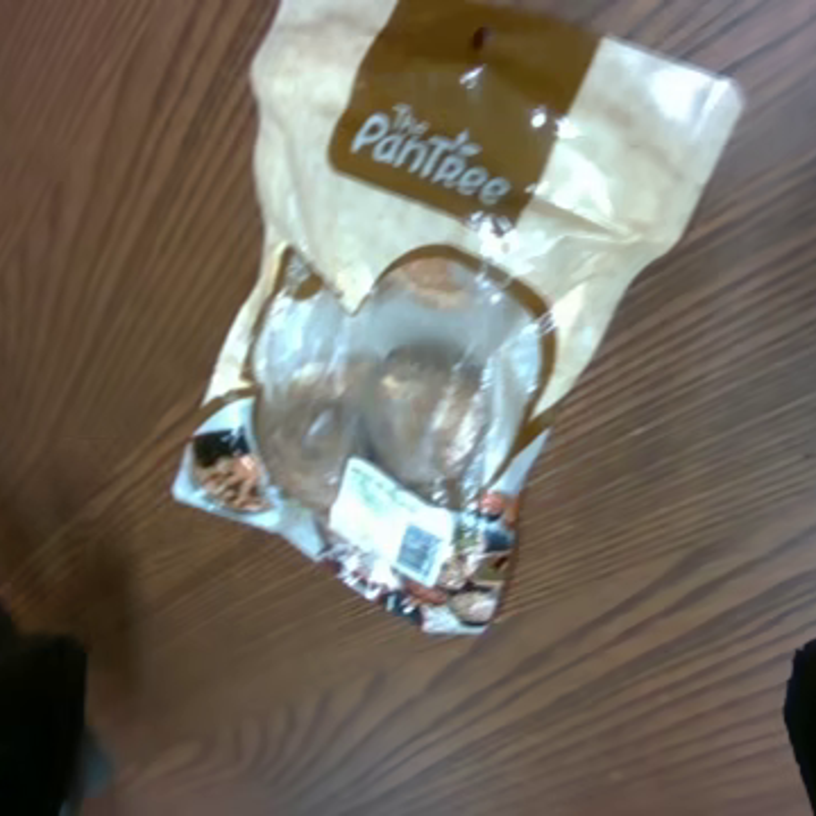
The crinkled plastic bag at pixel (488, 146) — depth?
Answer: About 0.221 metres.
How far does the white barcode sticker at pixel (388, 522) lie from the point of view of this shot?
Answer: 0.282 metres, roughly.
